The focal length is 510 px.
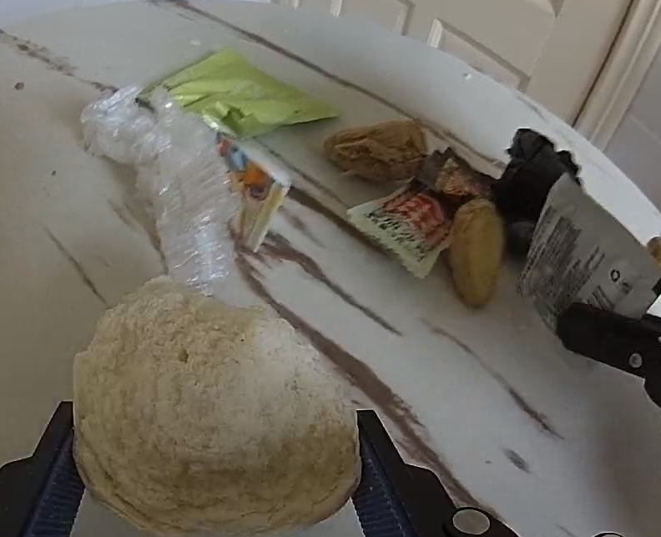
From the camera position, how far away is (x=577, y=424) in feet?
0.660

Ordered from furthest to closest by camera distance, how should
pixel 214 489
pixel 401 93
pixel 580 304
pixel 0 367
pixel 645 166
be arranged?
pixel 645 166, pixel 401 93, pixel 580 304, pixel 0 367, pixel 214 489

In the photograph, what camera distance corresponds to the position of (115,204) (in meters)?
0.218

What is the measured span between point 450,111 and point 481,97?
46 millimetres

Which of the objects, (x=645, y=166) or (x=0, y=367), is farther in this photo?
(x=645, y=166)

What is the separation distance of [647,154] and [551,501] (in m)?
0.839

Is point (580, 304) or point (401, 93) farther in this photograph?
point (401, 93)

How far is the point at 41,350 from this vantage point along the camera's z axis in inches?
6.61

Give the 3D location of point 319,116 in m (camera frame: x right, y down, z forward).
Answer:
(-0.004, -0.084, 0.284)

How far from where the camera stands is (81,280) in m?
0.190

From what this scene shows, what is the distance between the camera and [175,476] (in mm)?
102

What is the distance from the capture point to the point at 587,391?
0.212 meters

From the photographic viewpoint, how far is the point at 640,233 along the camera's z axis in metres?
0.309

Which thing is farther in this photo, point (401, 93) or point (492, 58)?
point (492, 58)

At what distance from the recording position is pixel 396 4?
3.646 feet

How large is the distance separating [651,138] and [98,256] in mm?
916

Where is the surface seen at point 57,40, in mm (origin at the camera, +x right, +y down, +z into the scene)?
(-180, -161, 304)

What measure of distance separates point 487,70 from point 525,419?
973 mm

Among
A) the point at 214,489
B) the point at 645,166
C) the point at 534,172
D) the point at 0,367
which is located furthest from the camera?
the point at 645,166

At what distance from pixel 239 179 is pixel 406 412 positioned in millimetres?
115

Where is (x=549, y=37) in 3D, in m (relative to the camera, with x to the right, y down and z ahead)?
(0.432, -0.425, 0.866)

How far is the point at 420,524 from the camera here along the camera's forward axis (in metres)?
0.084

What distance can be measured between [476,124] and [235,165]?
19.1 cm
